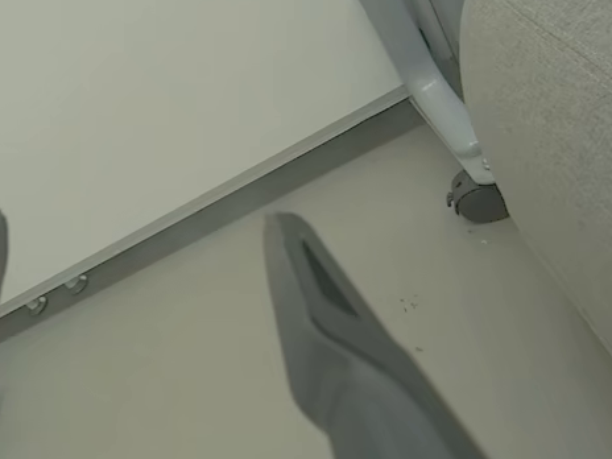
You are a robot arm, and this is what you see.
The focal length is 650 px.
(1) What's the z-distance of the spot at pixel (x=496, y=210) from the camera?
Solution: 74.0 cm
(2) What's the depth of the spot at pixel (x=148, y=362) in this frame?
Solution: 83.3 cm
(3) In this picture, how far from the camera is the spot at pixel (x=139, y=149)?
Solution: 82.2 cm
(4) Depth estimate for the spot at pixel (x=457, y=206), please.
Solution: 74.4 cm
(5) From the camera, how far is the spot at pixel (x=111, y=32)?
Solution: 71.6 cm
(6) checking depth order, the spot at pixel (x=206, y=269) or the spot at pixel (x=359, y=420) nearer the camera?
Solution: the spot at pixel (x=359, y=420)
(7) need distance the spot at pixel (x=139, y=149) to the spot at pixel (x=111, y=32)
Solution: 16.6 cm
